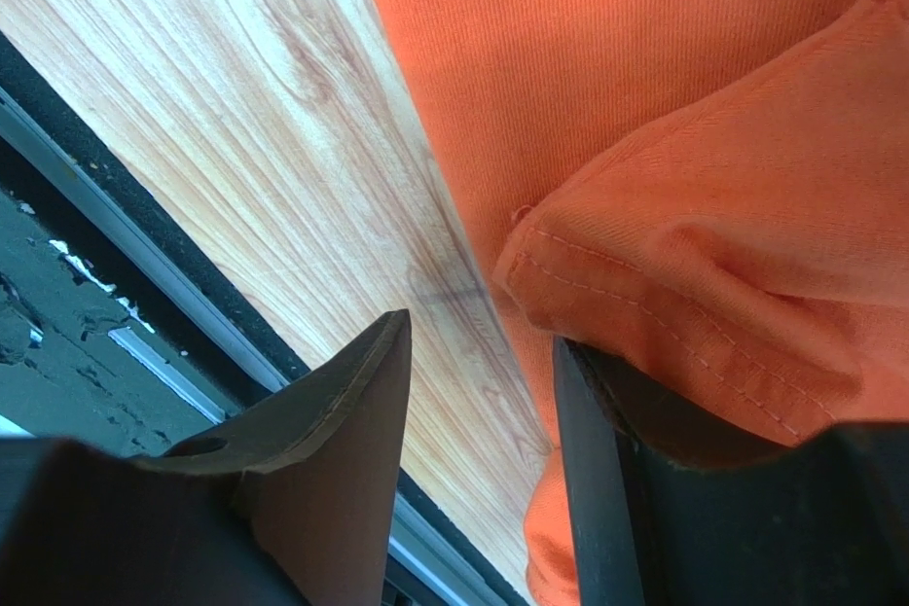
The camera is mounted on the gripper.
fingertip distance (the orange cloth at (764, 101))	0.080 meters
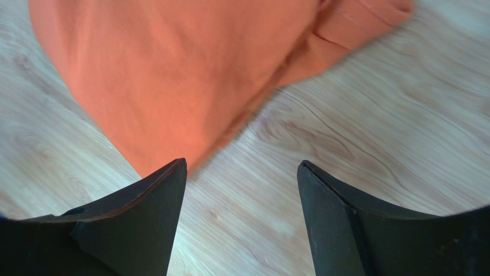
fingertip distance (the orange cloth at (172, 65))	0.077 meters
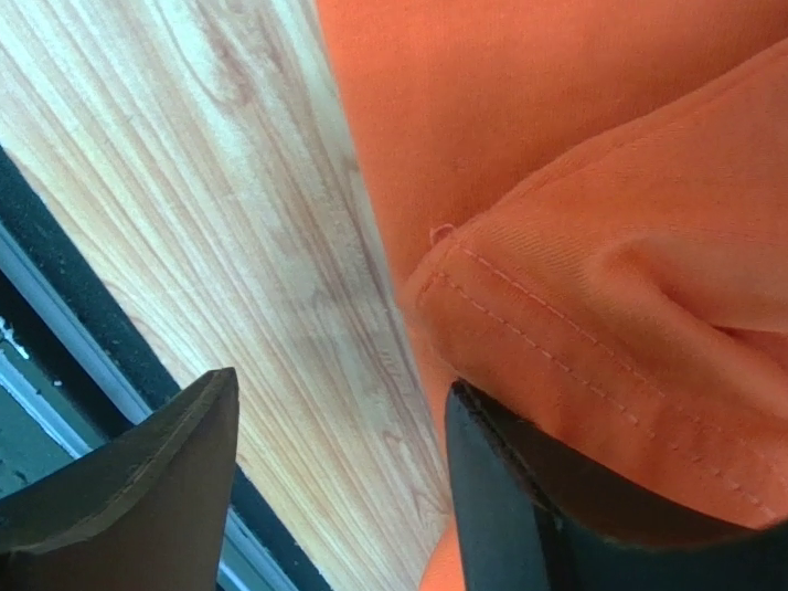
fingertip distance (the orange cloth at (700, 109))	0.084 meters
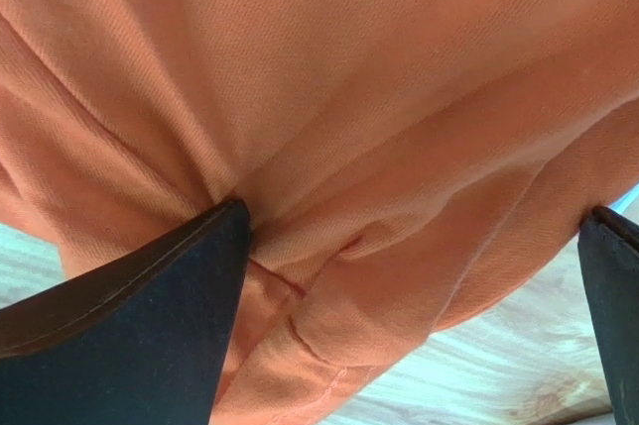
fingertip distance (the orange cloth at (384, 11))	0.052 meters
